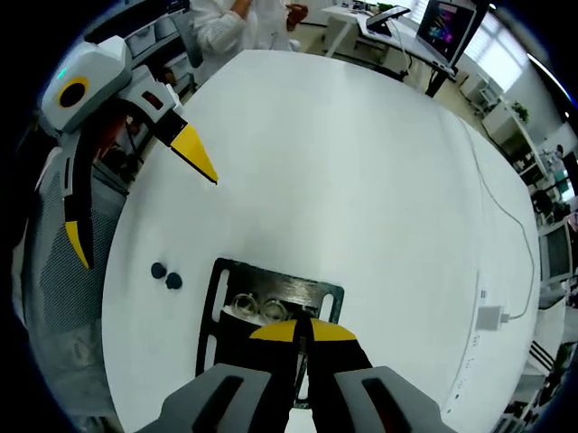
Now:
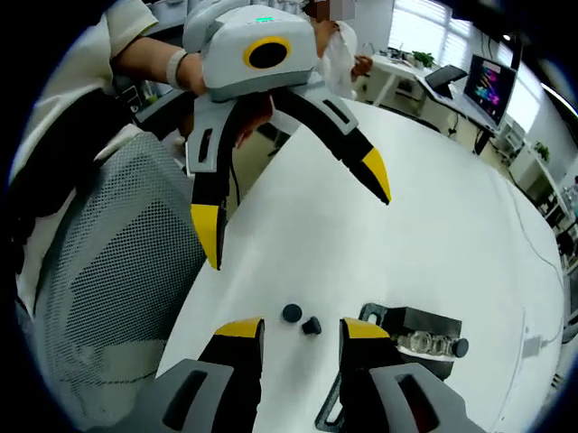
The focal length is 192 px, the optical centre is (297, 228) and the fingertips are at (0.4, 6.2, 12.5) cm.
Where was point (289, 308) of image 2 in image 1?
[155, 266]
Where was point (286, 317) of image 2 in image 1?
[154, 275]
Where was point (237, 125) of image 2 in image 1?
[93, 143]
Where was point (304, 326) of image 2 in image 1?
[167, 281]
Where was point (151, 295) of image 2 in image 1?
[82, 286]
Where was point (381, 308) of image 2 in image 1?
[231, 263]
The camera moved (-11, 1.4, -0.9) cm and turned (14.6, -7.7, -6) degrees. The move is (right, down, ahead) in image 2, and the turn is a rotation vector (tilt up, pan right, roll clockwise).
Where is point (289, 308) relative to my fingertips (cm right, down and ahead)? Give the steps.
Same point in image 1: (155, 266)
Lens distortion: too large to triangulate
Estimated depth ~ 16.5 cm
Right of the camera ~ -0.7 cm
Down from the camera ~ 7.4 cm
Offset = (right, down, depth) - fingertips = (-0.7, 7.4, 16.5) - (0.4, 6.2, 12.5) = (-1.1, 1.2, 4.0) cm
Between the fingers? no
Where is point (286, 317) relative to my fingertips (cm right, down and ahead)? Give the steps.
Same point in image 1: (154, 275)
Lens distortion: too large to triangulate
Estimated depth ~ 16.2 cm
Right of the camera ~ -1.0 cm
Down from the camera ~ 8.2 cm
Offset = (right, down, depth) - fingertips = (-1.0, 8.2, 16.2) - (0.4, 6.2, 12.5) = (-1.4, 2.0, 3.7) cm
Between the fingers? no
